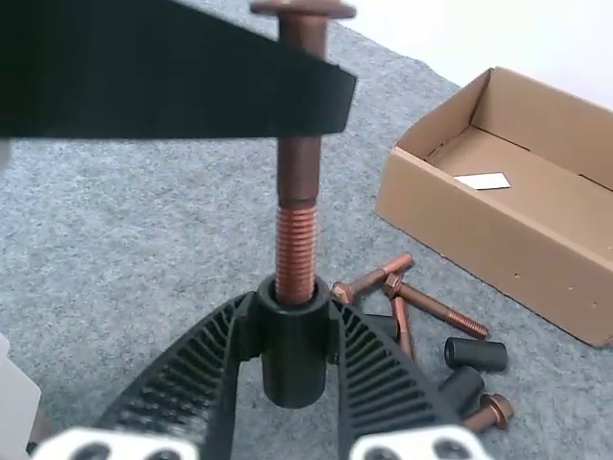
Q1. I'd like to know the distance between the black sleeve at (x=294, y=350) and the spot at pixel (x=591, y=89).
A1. ~45.6cm

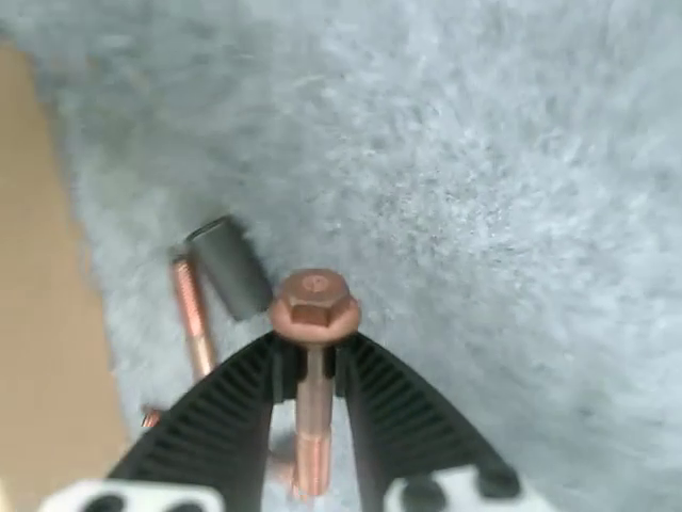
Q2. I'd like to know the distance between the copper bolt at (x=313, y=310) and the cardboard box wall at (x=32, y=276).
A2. ~9.7cm

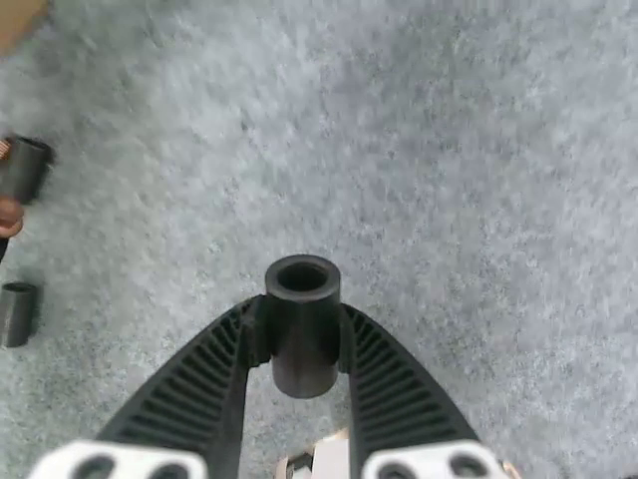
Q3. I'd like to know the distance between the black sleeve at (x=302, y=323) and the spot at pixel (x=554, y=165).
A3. ~19.0cm

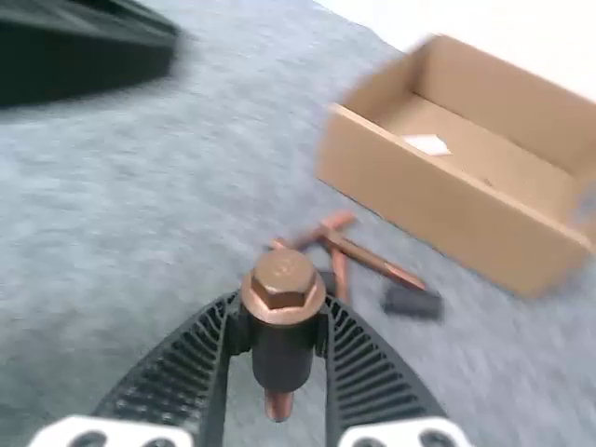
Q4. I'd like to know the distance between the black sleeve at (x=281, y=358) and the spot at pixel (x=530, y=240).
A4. ~20.7cm

